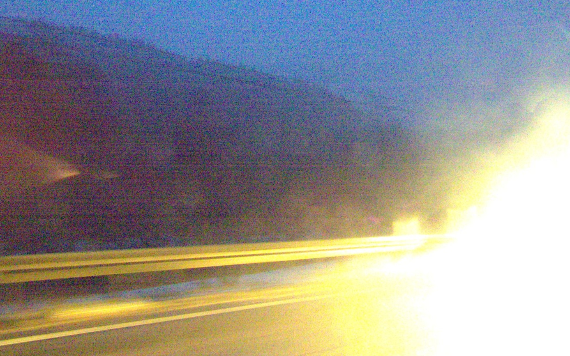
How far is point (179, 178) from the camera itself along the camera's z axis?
35.3 metres

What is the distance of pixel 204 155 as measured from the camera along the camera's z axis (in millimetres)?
38537

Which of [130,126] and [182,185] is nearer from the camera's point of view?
[130,126]

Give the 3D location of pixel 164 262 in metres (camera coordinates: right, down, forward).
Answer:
(-1.65, 1.11, 5.37)

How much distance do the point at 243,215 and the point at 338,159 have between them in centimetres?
1890

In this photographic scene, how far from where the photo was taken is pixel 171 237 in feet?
17.9

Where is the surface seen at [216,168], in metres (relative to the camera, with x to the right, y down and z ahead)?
(-6.16, -0.86, 35.99)

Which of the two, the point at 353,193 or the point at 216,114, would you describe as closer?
the point at 216,114

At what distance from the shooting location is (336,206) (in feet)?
180

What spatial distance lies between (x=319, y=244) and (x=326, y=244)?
137 millimetres

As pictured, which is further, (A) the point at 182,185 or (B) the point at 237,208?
(B) the point at 237,208

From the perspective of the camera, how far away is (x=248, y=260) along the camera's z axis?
20.3 ft

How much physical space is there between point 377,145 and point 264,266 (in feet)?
189

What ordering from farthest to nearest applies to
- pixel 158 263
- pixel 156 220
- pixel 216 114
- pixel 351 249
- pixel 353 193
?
pixel 353 193
pixel 156 220
pixel 216 114
pixel 351 249
pixel 158 263

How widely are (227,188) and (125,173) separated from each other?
38.9 feet

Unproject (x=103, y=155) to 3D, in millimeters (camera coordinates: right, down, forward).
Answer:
(-14286, -1709, 30718)

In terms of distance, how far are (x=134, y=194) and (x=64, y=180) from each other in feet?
48.6

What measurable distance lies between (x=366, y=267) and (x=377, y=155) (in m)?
55.5

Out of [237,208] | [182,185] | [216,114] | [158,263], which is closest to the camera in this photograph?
[158,263]

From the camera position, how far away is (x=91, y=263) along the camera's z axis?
4837mm

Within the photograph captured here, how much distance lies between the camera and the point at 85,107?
3296cm

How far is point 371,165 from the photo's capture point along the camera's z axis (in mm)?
61780

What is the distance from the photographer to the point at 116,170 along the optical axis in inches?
1478
